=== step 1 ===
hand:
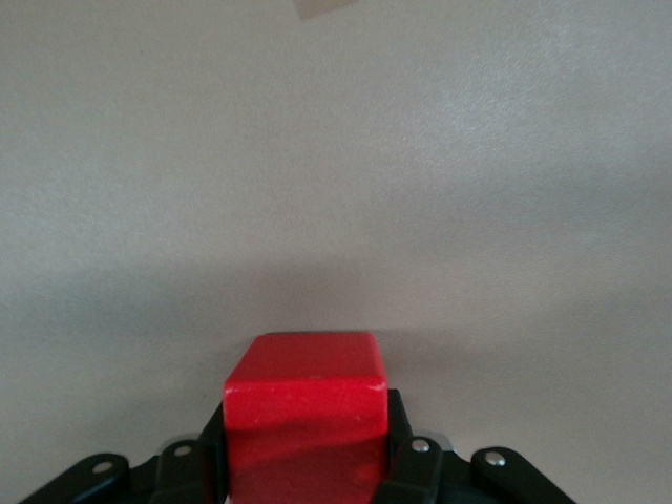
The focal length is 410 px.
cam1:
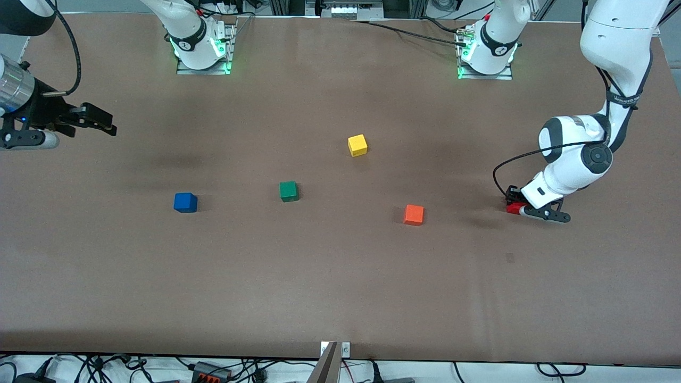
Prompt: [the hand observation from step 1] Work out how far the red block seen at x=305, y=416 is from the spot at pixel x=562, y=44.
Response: Roughly 16.0 cm.

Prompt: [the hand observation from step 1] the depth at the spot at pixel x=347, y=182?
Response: Roughly 15.4 cm.

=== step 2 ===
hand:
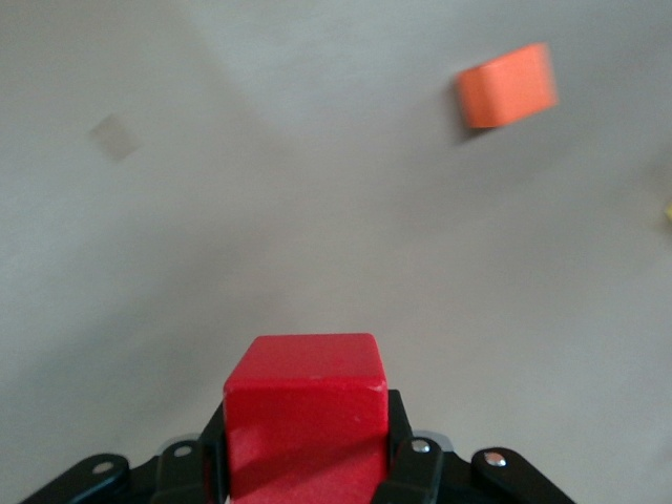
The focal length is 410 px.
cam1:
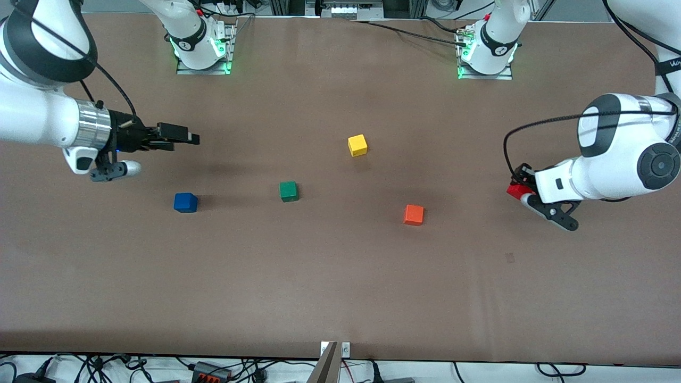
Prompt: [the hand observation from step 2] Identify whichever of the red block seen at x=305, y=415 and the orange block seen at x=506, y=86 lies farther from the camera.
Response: The orange block.

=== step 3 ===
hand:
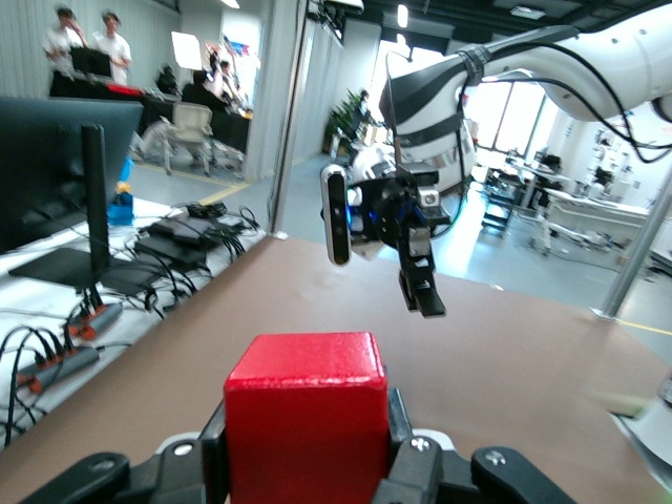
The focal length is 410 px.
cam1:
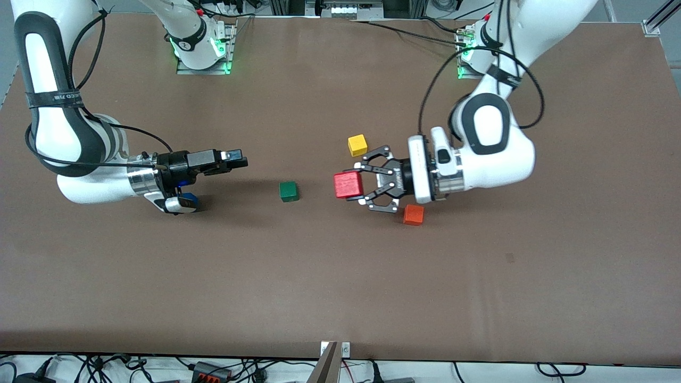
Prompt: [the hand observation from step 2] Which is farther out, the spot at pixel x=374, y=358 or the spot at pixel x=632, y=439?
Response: The spot at pixel x=632, y=439.

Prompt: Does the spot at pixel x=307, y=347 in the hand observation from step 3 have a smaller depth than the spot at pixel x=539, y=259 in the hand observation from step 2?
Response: Yes.

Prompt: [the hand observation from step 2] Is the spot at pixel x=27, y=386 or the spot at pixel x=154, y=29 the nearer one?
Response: The spot at pixel x=154, y=29.

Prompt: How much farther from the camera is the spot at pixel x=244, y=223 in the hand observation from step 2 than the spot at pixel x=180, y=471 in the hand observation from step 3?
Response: 24.2 cm.

